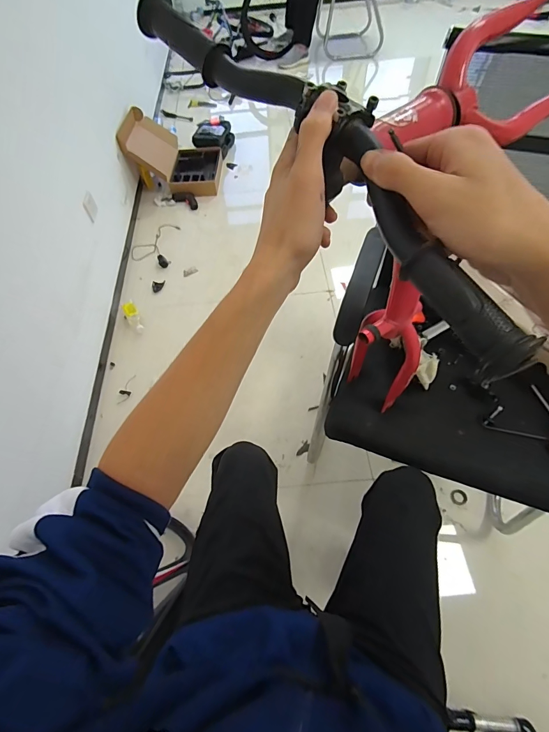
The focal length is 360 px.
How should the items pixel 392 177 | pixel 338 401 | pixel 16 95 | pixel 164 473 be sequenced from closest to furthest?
pixel 392 177 → pixel 164 473 → pixel 338 401 → pixel 16 95

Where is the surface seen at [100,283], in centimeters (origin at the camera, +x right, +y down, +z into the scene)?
(-67.7, -32.1, 137.4)

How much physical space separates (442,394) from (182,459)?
25.36 inches

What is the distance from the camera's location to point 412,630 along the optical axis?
0.53 m

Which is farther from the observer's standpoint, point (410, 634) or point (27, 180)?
point (27, 180)

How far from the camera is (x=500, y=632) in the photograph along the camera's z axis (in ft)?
3.05

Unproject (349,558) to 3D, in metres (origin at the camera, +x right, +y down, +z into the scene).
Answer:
(0.125, 0.325, 0.621)

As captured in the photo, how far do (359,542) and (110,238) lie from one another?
144.5 centimetres

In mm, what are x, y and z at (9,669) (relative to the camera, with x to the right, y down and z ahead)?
(-136, 157, 187)

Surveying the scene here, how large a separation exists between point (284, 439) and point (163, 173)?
1.54 meters

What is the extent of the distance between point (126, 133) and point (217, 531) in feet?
6.48

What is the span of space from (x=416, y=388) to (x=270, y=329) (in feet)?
2.29

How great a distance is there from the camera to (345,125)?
0.24m

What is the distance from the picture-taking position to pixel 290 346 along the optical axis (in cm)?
139.1

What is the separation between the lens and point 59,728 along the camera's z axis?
0.19 meters

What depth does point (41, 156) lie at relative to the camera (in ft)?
3.59

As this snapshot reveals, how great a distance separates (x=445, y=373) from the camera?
810 mm

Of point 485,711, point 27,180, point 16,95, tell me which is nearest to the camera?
point 485,711

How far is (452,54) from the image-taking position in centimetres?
35.0

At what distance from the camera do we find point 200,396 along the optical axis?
278 mm

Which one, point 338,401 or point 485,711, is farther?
point 485,711

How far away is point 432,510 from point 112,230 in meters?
1.53

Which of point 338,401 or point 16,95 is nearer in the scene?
point 338,401
